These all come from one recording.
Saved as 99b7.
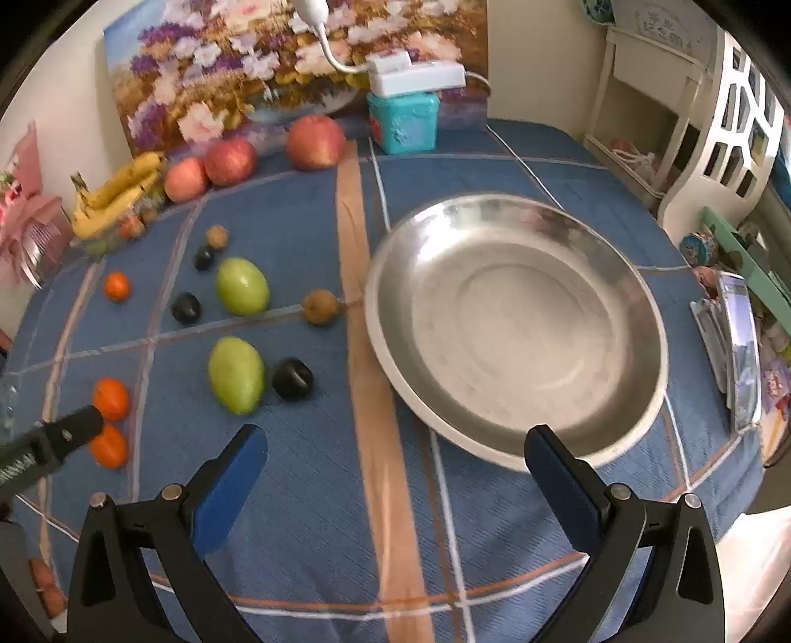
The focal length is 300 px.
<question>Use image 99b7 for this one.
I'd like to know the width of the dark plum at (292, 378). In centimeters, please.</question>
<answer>Roughly 3.0 cm.</answer>
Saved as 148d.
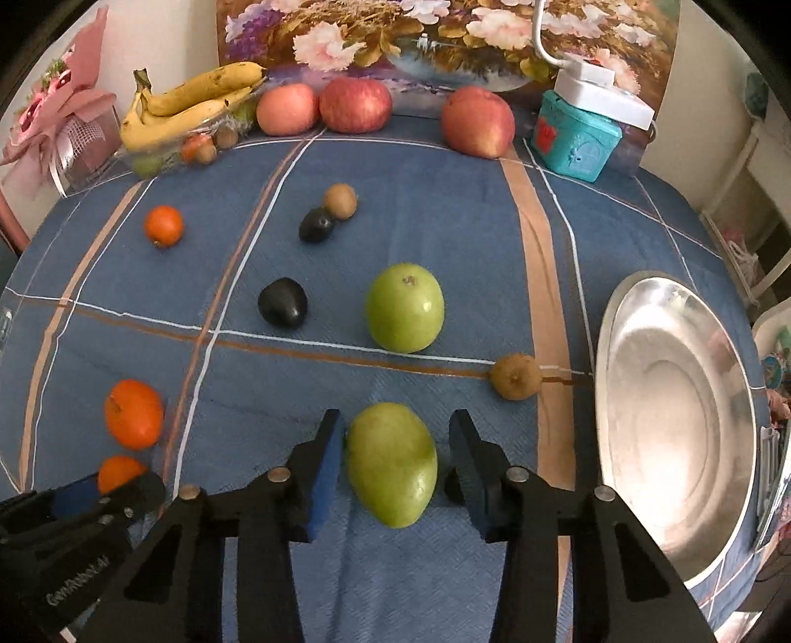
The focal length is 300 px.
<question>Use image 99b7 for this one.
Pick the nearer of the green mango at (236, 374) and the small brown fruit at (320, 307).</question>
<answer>The green mango sits closer.</answer>
